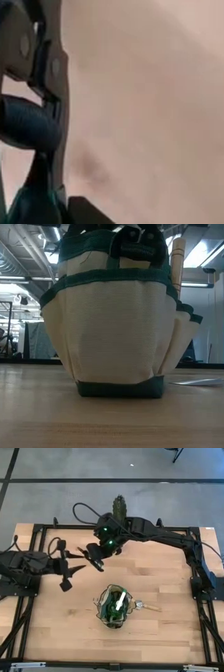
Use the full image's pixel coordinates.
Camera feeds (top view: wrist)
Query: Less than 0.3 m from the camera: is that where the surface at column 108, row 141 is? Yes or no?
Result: no
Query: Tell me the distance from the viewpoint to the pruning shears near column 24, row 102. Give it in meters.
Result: approx. 0.098 m
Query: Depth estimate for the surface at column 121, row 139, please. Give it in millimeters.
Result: approx. 425 mm
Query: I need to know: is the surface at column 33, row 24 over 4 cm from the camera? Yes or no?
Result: yes
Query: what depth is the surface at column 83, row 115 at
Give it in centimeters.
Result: approx. 45.1 cm
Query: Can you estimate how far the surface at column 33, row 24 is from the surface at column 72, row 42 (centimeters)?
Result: approx. 35.6 cm
